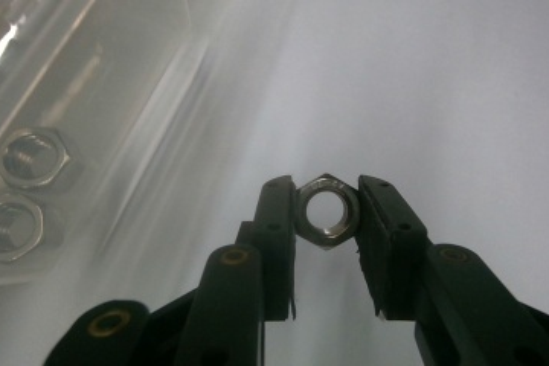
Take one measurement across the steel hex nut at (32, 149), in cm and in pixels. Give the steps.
Physical size ~ 2.6 cm
Edges: (32, 128), (32, 188)
Size in pixels = 188 - 128 = 60 px
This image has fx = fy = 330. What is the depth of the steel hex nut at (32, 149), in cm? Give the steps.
Distance = focal length * physical size / size in pixels = 330 * 2.6 / 60 = 14.3 cm
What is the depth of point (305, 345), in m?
0.141
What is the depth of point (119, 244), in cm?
13.8
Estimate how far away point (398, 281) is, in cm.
6.9
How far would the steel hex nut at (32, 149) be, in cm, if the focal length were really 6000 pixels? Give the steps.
Distance = focal length * physical size / size in pixels = 6000 * 2.6 / 60 = 260.0 cm
